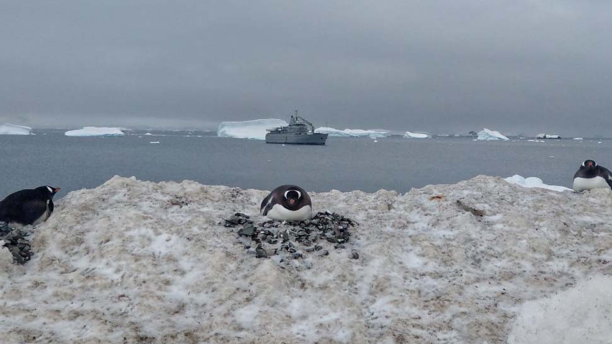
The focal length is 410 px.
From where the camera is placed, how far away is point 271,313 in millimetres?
6310

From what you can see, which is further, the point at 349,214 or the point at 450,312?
the point at 349,214

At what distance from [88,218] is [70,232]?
79 cm

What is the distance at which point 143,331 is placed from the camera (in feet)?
18.9

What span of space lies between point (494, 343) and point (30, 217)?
9.32 meters

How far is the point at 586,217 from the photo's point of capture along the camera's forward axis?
34.9ft

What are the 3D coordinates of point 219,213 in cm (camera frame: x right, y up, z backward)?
(-216, -104, -1037)

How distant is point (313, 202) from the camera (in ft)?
42.1

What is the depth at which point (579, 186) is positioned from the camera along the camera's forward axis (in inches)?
531

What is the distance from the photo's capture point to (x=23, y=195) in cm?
919

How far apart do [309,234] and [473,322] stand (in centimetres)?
397

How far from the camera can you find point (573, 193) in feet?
42.5

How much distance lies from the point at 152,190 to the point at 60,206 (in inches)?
88.1

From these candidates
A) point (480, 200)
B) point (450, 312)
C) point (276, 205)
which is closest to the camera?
point (450, 312)

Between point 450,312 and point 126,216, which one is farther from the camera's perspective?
point 126,216

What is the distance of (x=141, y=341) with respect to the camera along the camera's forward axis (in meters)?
5.53

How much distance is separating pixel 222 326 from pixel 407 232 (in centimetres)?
544

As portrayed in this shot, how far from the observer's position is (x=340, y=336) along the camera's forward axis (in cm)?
589

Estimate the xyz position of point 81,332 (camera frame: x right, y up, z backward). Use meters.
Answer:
(-3.04, -2.19, -5.61)

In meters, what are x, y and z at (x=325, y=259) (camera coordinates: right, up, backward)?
(0.38, -1.72, -8.12)

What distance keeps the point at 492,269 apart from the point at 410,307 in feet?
7.75

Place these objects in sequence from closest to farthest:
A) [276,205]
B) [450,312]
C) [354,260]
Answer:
1. [450,312]
2. [354,260]
3. [276,205]

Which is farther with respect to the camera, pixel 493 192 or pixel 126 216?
pixel 493 192
